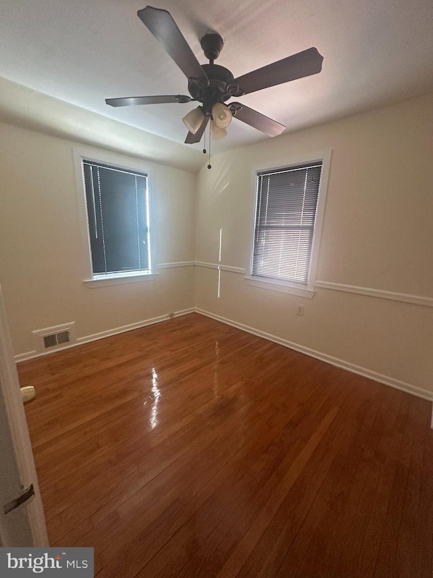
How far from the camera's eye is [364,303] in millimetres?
2297

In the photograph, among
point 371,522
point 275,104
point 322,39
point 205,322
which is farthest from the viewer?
point 205,322

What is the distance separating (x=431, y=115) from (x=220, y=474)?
10.1ft

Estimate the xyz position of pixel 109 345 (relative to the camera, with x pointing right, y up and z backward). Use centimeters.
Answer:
(-138, -73, -287)

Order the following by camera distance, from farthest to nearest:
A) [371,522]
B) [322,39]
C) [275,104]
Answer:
[275,104] → [322,39] → [371,522]

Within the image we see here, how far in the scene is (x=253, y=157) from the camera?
9.61 feet

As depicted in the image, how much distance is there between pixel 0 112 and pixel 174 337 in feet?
9.34

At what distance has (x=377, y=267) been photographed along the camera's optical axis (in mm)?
2180

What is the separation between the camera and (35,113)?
2041mm

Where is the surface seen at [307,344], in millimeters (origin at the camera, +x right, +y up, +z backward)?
(1128, -687, -2750)

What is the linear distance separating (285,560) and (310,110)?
10.4 feet

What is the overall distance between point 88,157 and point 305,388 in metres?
3.47

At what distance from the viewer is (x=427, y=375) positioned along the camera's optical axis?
2.03m

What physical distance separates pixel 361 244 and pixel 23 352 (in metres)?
3.76

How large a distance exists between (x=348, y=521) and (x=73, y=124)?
374cm

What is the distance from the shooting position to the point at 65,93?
1914 millimetres

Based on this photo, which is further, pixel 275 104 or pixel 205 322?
pixel 205 322

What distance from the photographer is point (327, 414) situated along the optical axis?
6.04 ft

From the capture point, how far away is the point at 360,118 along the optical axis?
83.4 inches

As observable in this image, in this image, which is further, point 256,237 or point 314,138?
point 256,237

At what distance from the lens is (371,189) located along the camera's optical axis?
212 cm

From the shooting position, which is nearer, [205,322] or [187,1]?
[187,1]

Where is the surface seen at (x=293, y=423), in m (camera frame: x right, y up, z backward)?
(0.60, -1.05, -1.74)
